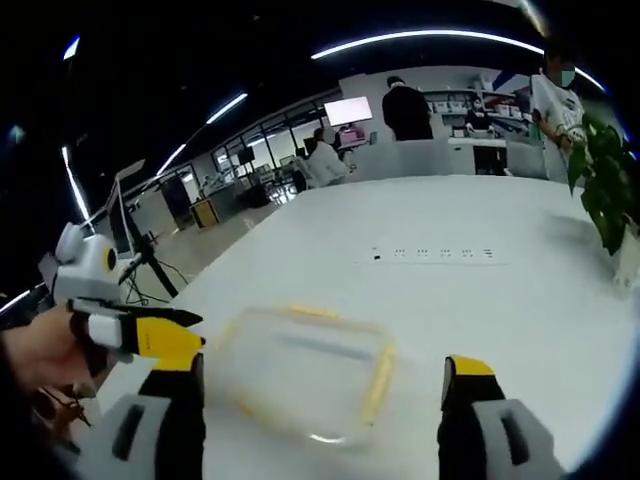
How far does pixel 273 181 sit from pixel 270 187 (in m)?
0.171

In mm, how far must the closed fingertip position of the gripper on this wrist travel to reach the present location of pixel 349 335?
133

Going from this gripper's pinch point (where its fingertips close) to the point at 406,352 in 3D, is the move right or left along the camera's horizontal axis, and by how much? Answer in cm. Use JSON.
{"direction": "right", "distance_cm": 8.4}

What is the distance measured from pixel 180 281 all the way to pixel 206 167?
175.23 inches

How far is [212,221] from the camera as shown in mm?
4343

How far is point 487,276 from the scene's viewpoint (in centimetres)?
24.5

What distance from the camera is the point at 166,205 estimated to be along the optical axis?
472.6 cm

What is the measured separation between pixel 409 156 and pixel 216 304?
2.904 feet

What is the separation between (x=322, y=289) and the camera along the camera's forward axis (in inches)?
13.64

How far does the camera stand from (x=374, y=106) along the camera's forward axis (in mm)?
3566

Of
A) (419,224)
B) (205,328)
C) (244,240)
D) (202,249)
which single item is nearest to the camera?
(205,328)

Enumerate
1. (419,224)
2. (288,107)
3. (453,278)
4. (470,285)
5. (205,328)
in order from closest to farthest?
(470,285), (453,278), (205,328), (419,224), (288,107)

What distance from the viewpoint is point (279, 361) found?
0.798ft

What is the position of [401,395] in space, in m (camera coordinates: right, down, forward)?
(0.079, 0.136, 0.164)

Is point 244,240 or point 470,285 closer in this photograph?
point 470,285

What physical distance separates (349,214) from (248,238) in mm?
346

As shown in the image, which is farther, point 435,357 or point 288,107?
point 288,107

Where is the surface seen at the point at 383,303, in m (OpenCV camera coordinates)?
(0.087, 0.064, 0.279)

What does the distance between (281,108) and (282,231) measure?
5555mm

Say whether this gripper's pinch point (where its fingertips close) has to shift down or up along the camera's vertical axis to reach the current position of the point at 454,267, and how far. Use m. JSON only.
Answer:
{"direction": "up", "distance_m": 0.040}

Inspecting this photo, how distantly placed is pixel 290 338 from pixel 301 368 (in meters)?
0.054

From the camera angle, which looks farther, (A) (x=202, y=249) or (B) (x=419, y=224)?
(A) (x=202, y=249)

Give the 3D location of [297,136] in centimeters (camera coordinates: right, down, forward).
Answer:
(-61.6, -318.8, 486.0)

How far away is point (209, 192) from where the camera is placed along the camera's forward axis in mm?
4477

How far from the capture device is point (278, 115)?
4.638 meters

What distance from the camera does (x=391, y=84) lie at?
1501mm

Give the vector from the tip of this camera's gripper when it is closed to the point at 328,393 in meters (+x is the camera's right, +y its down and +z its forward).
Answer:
(-0.003, 0.089, 0.062)
